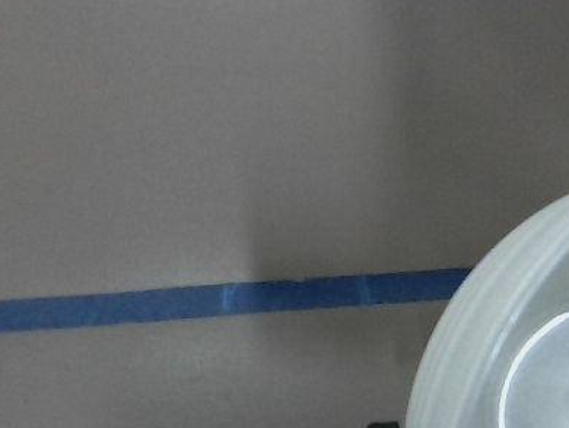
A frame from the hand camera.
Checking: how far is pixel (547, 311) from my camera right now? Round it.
About 19 cm from the camera.
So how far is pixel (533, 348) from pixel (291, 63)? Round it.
It comes to 11 cm.
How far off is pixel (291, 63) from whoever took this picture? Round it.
Pixel (291, 63) sits about 21 cm away.
